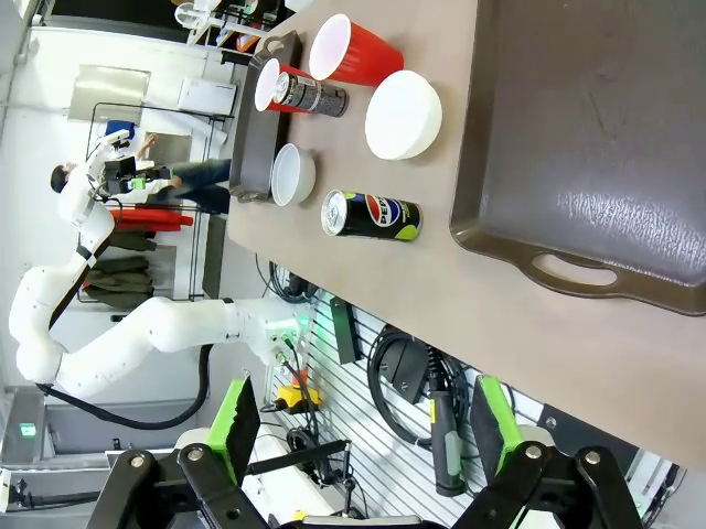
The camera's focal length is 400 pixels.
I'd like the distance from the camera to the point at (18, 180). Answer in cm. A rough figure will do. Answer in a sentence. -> Along the camera's viewing axis, the point at (18, 180) is 293 centimetres out.
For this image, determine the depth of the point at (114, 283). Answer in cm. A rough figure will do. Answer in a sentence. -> In camera coordinates, the point at (114, 283) has a depth of 381 centimetres.
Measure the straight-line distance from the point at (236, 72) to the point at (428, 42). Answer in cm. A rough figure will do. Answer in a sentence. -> A string stretched from the point at (236, 72) to the point at (428, 42) would measure 422 centimetres.
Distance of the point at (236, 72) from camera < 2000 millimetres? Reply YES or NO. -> NO
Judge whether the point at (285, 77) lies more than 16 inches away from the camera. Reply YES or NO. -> YES
